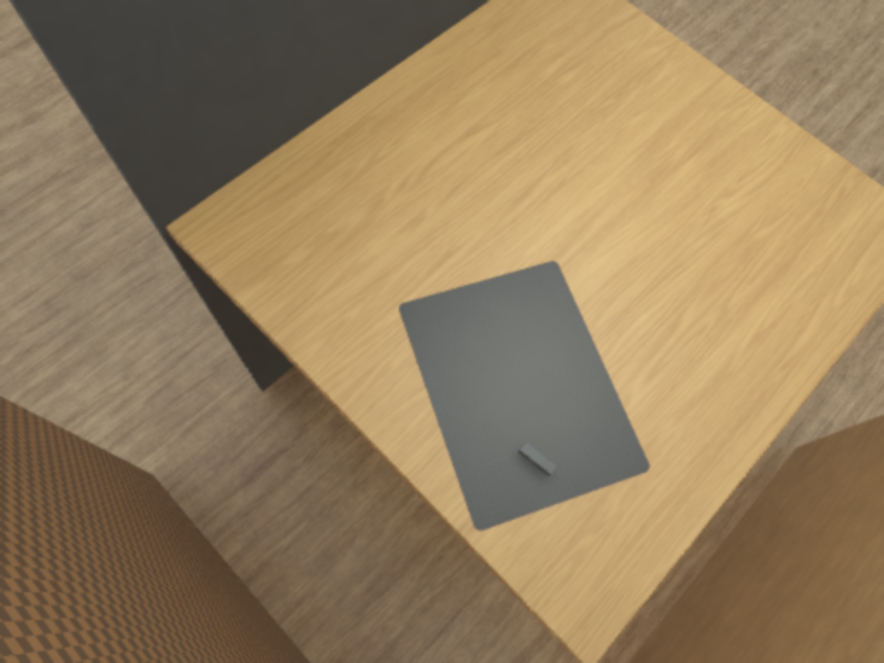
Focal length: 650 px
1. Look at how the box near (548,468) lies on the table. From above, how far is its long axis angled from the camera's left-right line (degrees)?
38
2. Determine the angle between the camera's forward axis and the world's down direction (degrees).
23
